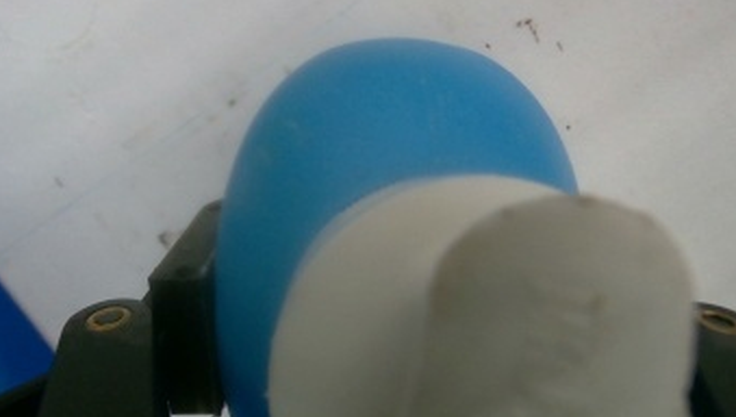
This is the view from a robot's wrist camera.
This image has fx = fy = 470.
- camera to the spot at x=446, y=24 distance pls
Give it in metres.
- 0.239 metres
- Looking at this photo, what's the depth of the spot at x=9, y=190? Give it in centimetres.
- 21.7 centimetres
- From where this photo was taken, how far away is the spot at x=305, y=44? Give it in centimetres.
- 23.1 centimetres
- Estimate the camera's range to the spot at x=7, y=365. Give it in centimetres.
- 19.3 centimetres
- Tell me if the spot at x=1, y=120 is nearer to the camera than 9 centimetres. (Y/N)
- N
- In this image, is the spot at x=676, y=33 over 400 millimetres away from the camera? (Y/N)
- N
